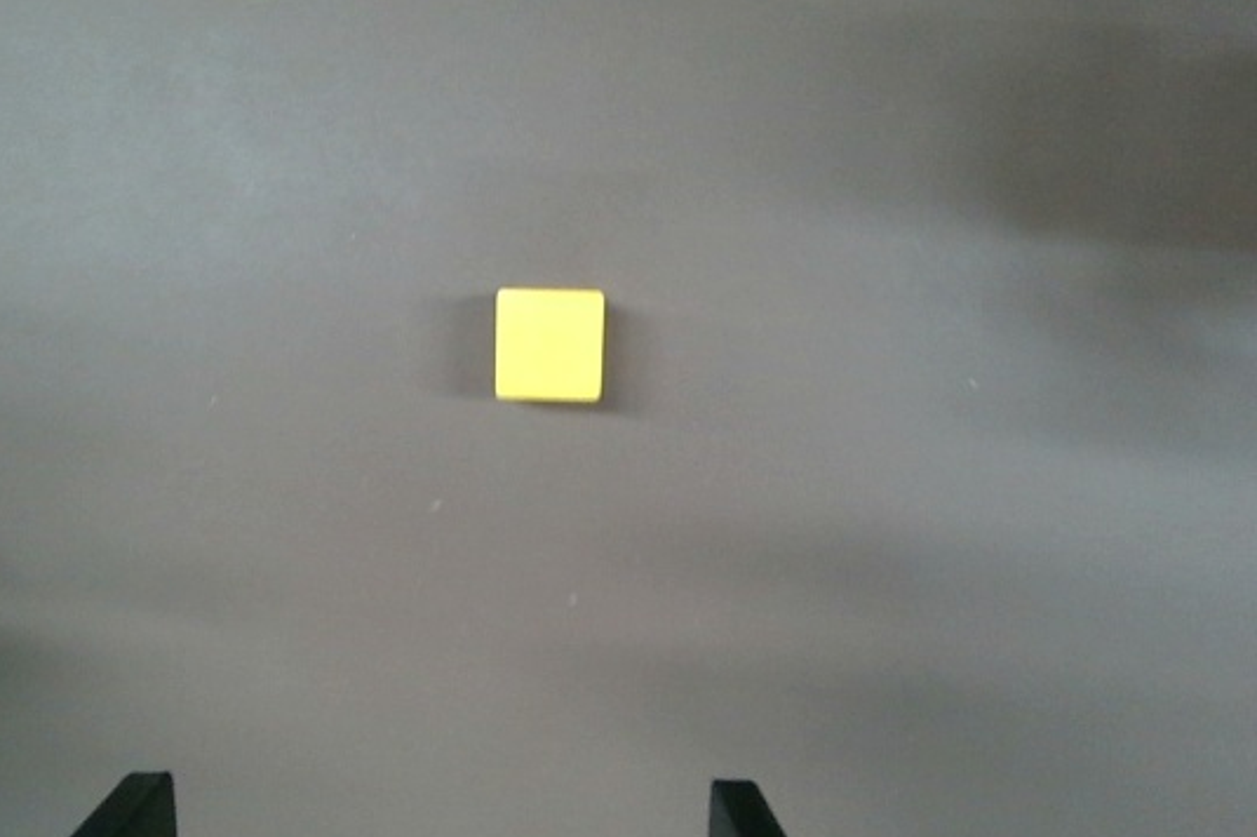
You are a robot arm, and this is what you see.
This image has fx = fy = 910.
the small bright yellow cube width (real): 5 cm
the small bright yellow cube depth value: 42 cm
